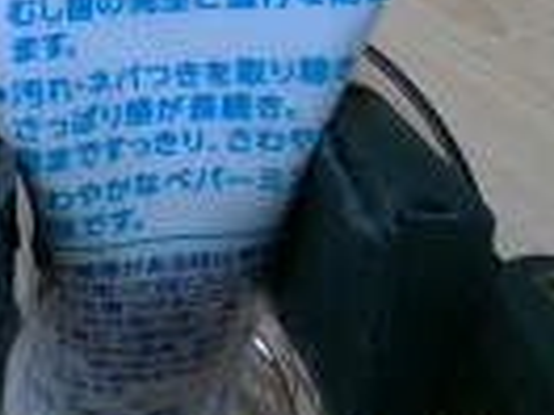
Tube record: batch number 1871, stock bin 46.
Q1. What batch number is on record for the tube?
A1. 1871

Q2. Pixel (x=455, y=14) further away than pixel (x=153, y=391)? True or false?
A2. true

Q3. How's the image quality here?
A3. Blurry and low-res

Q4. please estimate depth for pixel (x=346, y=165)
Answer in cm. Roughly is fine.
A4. It's roughly 9 cm from the lens.

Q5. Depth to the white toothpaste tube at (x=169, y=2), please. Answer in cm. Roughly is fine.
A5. Somewhere near 8 cm.

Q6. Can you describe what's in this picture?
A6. A white tube with blue Japanese text sits between dark gripper jaws, with a light wood-look surface and a dark cable behind.

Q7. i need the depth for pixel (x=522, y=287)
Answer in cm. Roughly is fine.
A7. 8 cm, roughly.

